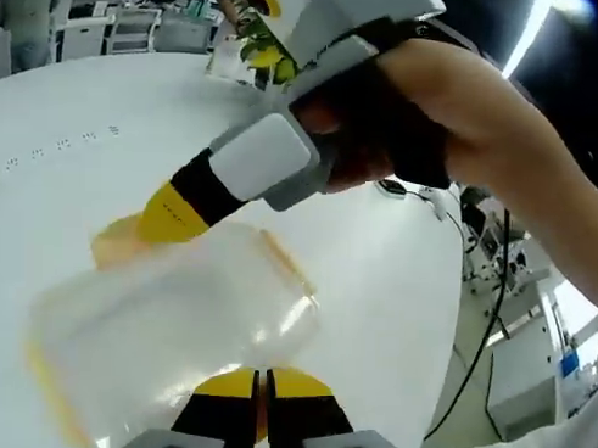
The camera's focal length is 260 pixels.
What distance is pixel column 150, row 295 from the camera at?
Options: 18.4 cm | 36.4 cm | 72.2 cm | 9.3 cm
18.4 cm
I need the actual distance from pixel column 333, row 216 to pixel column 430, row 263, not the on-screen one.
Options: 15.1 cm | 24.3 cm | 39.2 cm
24.3 cm
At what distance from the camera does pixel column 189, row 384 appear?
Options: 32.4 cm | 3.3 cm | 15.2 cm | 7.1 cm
15.2 cm
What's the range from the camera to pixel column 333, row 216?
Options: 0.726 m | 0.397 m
0.397 m
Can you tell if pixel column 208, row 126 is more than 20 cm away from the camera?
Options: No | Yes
Yes
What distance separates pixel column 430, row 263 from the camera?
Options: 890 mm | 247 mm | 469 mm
469 mm
